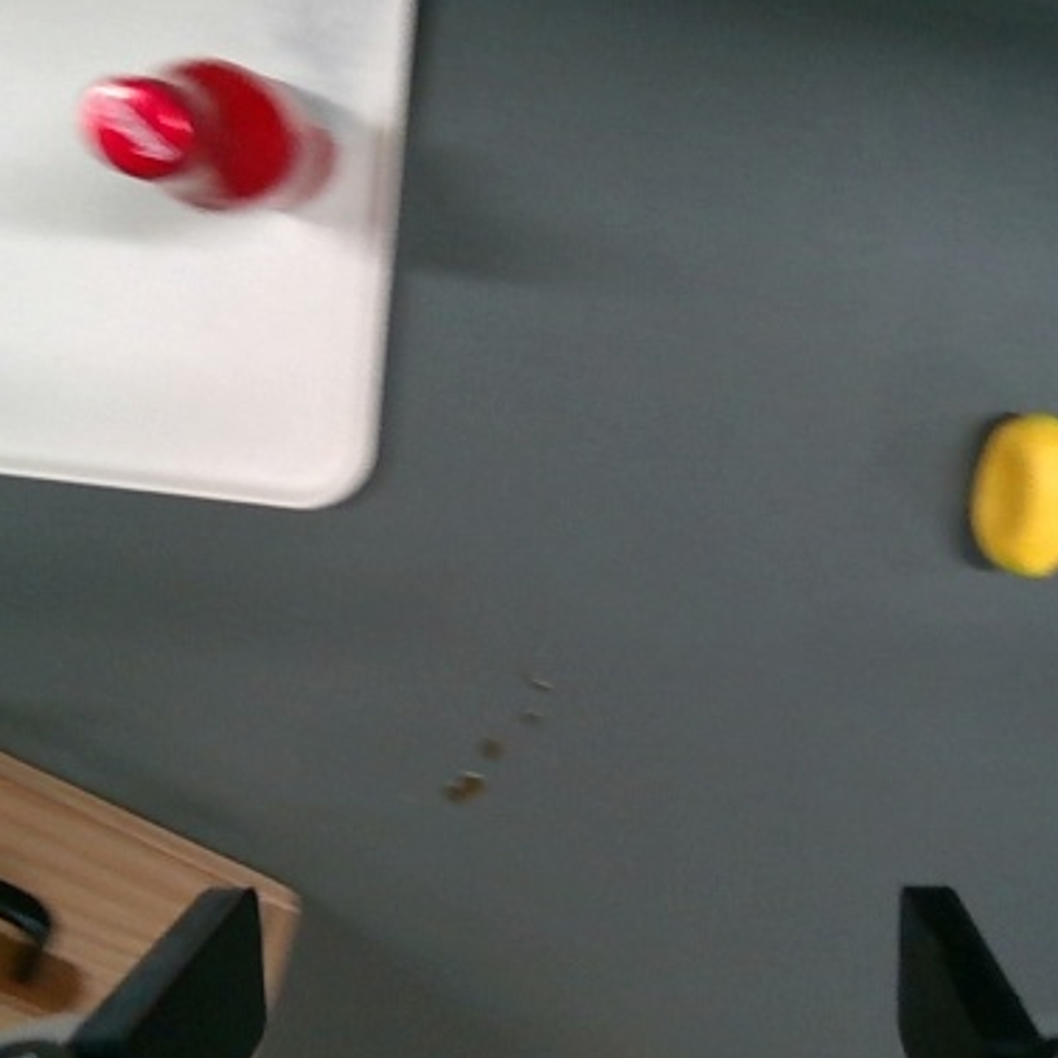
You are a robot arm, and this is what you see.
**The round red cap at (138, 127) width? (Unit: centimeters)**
~3.1 cm

